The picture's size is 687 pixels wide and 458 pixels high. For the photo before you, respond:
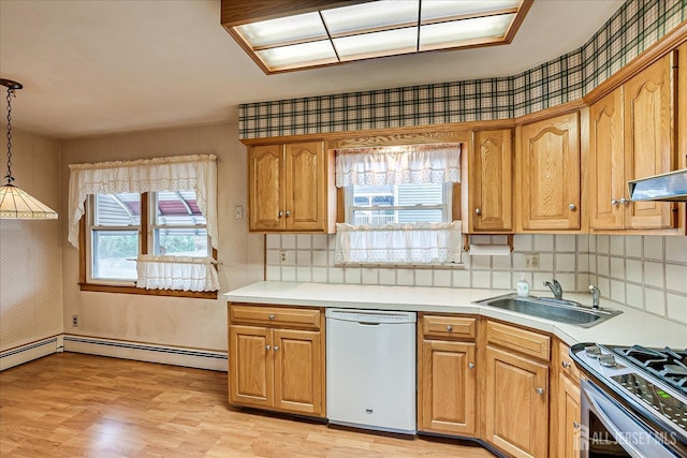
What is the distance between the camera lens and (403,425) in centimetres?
218

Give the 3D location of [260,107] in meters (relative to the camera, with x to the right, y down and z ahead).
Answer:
(-0.67, -0.97, 2.74)

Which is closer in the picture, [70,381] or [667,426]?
[667,426]

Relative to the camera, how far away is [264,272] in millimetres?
3137

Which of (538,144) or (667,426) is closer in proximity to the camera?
(667,426)

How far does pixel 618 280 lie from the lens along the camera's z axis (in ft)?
6.93

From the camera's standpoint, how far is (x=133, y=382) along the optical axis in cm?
306

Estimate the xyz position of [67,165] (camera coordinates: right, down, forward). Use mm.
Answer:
(-3072, -704, 3797)

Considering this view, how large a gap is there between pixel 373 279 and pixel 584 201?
5.08 feet

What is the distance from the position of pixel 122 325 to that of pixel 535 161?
4116 millimetres

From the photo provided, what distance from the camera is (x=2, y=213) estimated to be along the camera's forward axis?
214 cm

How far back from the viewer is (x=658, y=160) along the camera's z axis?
1384mm

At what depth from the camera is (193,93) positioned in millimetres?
2572

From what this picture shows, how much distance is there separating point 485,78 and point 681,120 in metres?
1.23

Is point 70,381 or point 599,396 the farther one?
point 70,381

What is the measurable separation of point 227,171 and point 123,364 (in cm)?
225

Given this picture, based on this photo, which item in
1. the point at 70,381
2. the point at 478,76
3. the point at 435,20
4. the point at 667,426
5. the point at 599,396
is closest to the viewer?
the point at 667,426

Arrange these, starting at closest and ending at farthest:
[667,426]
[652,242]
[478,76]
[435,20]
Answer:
[667,426] < [435,20] < [652,242] < [478,76]

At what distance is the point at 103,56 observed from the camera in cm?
200

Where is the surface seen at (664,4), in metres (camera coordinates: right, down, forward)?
(1.26, -0.88, 1.34)

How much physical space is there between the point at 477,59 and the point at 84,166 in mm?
3879

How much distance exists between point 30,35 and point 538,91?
2866 millimetres

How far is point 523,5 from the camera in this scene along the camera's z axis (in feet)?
4.56
